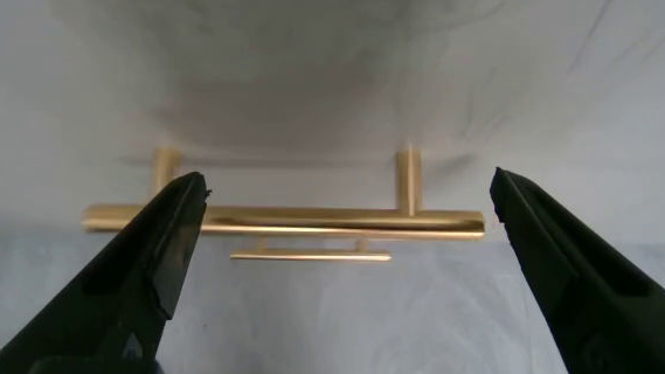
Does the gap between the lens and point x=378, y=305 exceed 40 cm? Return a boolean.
True

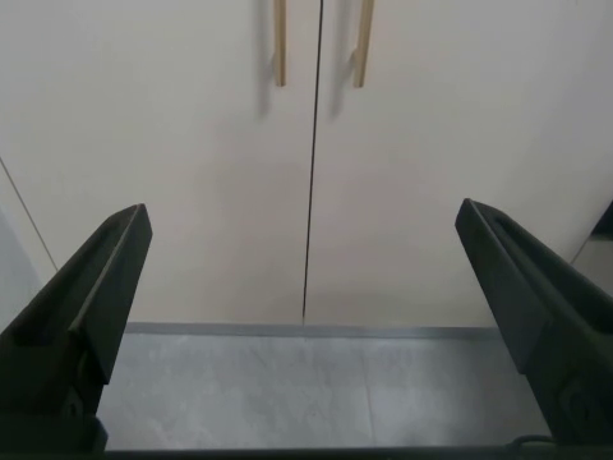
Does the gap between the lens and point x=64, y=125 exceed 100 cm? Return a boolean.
False

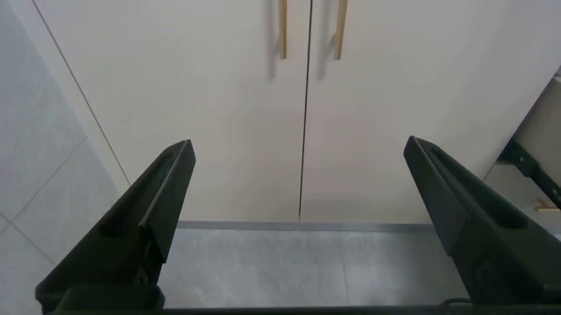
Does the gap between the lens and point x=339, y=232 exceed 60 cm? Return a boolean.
True

